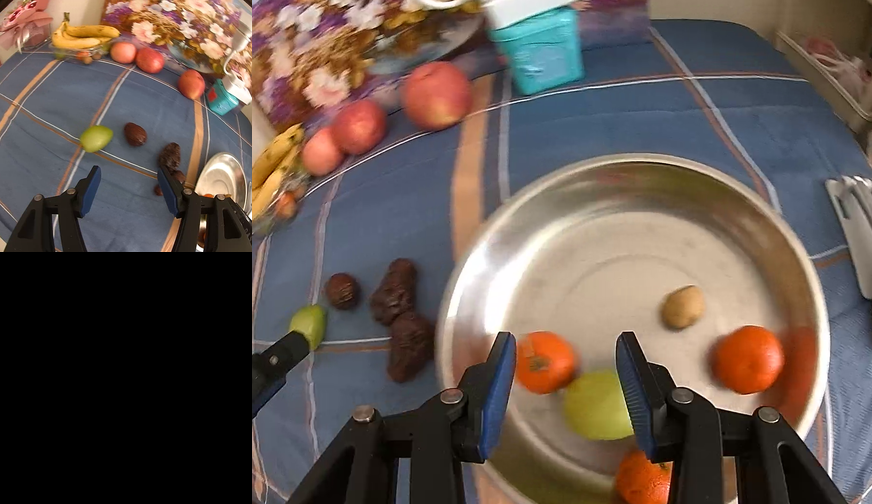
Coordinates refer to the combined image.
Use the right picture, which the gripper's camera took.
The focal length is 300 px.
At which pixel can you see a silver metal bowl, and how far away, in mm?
(663,182), 186 mm

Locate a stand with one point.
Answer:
(853, 241)

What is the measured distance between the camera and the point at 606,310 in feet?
0.594

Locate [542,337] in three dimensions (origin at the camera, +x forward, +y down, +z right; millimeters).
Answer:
(156, 46, -11)

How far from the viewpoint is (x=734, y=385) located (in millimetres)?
131

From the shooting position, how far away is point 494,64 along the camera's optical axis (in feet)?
1.020

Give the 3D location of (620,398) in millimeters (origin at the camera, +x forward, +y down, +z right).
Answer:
(130, 70, 28)

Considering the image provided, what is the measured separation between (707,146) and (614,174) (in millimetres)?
95

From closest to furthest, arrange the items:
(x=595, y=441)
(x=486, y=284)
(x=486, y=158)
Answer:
(x=595, y=441), (x=486, y=284), (x=486, y=158)

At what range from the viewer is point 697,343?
0.162 metres

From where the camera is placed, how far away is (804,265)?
0.440 ft

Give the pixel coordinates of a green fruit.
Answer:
(596, 404)

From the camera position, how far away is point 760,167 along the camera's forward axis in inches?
7.76

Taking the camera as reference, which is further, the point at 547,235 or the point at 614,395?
the point at 547,235

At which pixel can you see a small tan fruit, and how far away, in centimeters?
(683, 307), 15.3 centimeters

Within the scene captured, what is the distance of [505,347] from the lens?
10.2 centimetres

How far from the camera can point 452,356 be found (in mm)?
156

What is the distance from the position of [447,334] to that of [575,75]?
0.269 m

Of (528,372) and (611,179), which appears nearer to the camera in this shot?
(528,372)

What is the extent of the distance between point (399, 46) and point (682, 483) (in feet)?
1.416

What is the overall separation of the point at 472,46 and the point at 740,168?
1.042 ft
